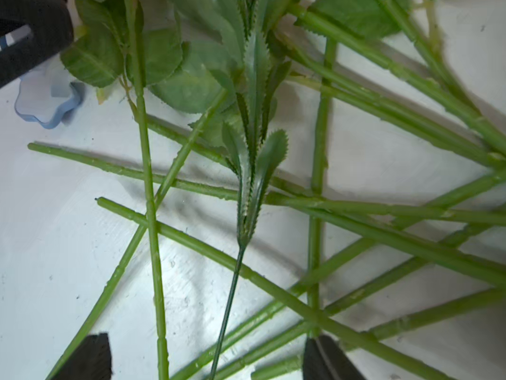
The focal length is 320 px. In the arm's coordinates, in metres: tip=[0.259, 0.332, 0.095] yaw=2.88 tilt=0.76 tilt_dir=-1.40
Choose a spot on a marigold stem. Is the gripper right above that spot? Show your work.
Marigold stem: at (253, 164)
Where the gripper would land: (271, 306)
Gap right in the image ≈ 0.001 m
Gap up in the image ≈ 0.065 m
Image right, in the arm's axes = (cos(yaw), sin(yaw)) = (cos(2.88), sin(2.88)) = (-0.966, 0.259)
Image up, in the arm's axes = (-sin(yaw), cos(yaw)) = (-0.259, -0.966)
Move = gap right × image right + gap up × image up = 0.001 × (-0.966, 0.259) + 0.065 × (-0.259, -0.966) = (-0.018, -0.063) m
Goal = tip + move = (0.259, 0.332) + (-0.018, -0.063) = (0.241, 0.269) m
Length of the move = √((-0.018)² + (-0.063)²) = 0.066 m
Lined up (within 0.02 m)? 0.066 ≥ 0.02, so no
